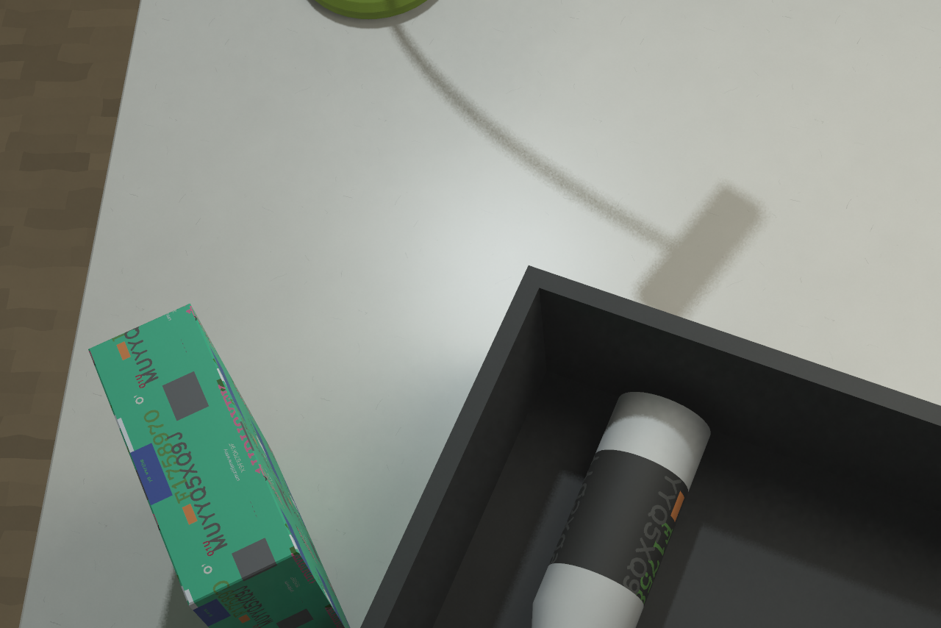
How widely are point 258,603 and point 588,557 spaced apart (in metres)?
0.205

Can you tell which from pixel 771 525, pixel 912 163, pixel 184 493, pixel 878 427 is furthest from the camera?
pixel 912 163

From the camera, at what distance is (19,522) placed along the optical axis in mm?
1755

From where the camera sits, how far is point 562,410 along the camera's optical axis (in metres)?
0.956

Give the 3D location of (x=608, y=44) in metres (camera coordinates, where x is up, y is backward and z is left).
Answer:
(0.195, -1.084, -0.100)

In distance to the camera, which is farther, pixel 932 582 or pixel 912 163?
pixel 912 163

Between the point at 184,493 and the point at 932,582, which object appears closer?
the point at 184,493

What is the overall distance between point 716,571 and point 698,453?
7.4 cm

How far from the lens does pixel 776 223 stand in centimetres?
100.7

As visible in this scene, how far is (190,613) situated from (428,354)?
0.224 m

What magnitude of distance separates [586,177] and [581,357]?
6.42 inches

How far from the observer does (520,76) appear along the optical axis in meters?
1.077

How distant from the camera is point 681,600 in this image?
35.26 inches

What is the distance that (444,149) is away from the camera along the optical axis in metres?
1.055

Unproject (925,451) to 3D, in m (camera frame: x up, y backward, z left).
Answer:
(-0.077, -0.843, -0.256)

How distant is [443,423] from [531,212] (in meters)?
0.165

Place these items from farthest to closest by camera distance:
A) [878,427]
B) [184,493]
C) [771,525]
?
1. [771,525]
2. [878,427]
3. [184,493]

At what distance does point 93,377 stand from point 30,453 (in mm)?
852

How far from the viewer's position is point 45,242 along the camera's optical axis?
1.924 metres

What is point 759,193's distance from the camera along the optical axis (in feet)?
3.342

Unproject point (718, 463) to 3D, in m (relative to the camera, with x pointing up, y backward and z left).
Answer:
(-0.093, -0.932, -0.155)

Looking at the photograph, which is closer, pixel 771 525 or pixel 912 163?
pixel 771 525

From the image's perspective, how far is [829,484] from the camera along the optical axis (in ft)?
3.018
